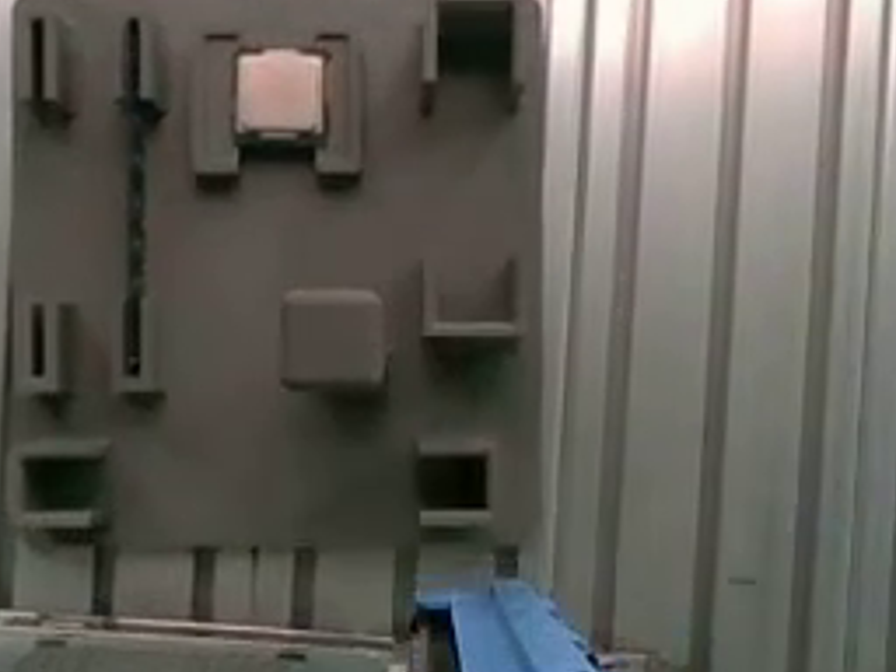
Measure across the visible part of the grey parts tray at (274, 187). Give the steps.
Physical size ≈ 20.7 cm
Edges: (12, 271), (537, 271)
Size in pixels = 537 - 12 = 525 px
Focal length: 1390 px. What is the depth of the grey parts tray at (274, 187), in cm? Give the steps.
Depth = focal length · physical size / size in pixels = 1390 · 20.7 / 525 = 54.8 cm
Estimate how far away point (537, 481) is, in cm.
55.5
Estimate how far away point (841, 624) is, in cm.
55.9
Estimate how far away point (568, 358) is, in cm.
55.8
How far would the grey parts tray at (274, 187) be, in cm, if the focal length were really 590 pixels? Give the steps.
Depth = focal length · physical size / size in pixels = 590 · 20.7 / 525 = 23.3 cm
